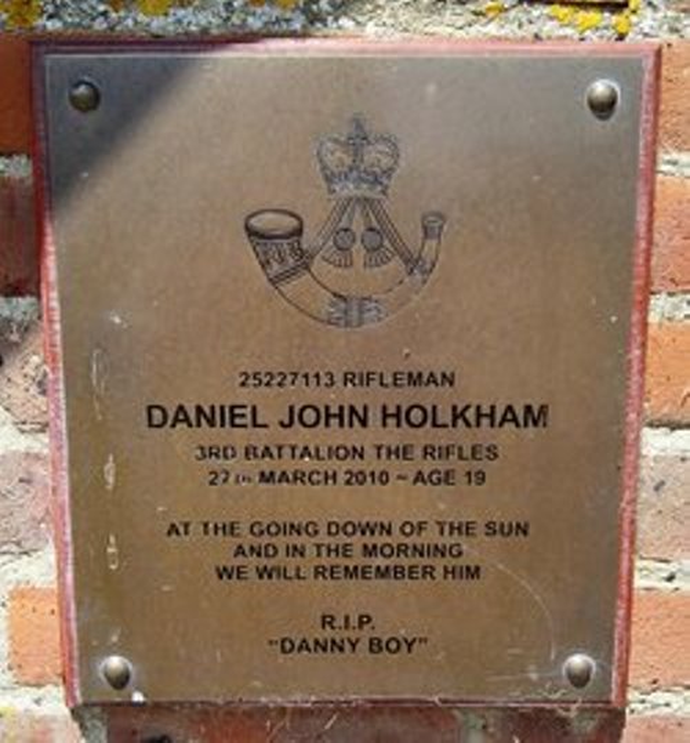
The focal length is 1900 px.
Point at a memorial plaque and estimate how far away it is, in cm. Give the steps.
Pixel: (345, 366)
Opposite edges: (340, 46), (351, 698)
Apparent size = √((351 − 340)² + (698 − 46)²) = 652 px
Physical size ≈ 36.2 cm
Distance from the camera = focal length × physical size / apparent size = 1900 × 36.2 / 652 = 105.5 cm
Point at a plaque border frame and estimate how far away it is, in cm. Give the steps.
Pixel: (378, 51)
Opposite edges: (36, 195), (638, 416)
Apparent size = √((638 − 36)² + (416 − 195)²) = 641 px
Physical size ≈ 35.3 cm
Distance from the camera = focal length × physical size / apparent size = 1900 × 35.3 / 641 = 104.6 cm
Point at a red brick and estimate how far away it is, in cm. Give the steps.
Pixel: (35, 635)
Opposite edges: (31, 587), (37, 685)
Apparent size = √((37 − 31)² + (685 − 587)²) = 98 px
Physical size ≈ 5.8 cm
Distance from the camera = focal length × physical size / apparent size = 1900 × 5.8 / 98 = 112.4 cm
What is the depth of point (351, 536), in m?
1.082
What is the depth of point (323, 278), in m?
1.047
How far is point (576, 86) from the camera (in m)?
1.029
